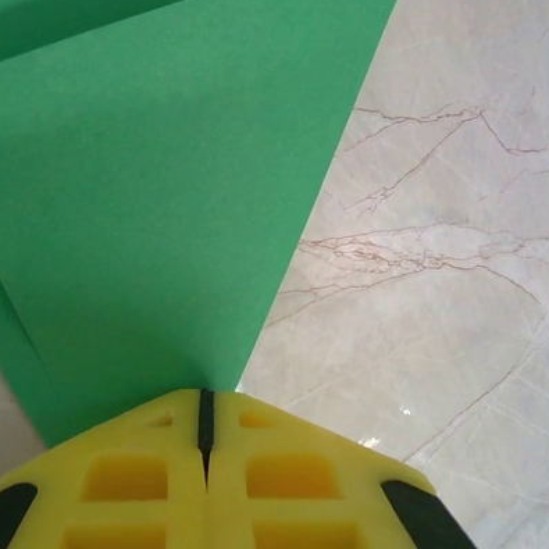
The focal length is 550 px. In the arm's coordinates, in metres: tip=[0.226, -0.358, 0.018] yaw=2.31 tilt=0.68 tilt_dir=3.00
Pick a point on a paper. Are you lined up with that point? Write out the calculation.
Paper: pixel (141, 160)
Spot straight below the gripper: (197, 417)
Offset right in the picture ≈ -0.012 m
Offset up in the picture ≈ 0.045 m
Picture right, in the arm's axes = (cos(yaw), sin(yaw)) = (cos(2.31), sin(2.31)) = (-0.674, 0.739)
Picture up, in the arm's axes = (-sin(yaw), cos(yaw)) = (-0.739, -0.674)
Move = offset right · picture right + offset up · picture up = -0.012 · (-0.674, 0.739) + 0.045 · (-0.739, -0.674) = (-0.025, -0.039) m
Target = tip + move = (0.226, -0.358) + (-0.025, -0.039) = (0.201, -0.397) m
Distance to move = √((-0.025)² + (-0.039)²) = 0.046 m
Lined up (within 0.02 m)? 0.046 ≥ 0.02, so no
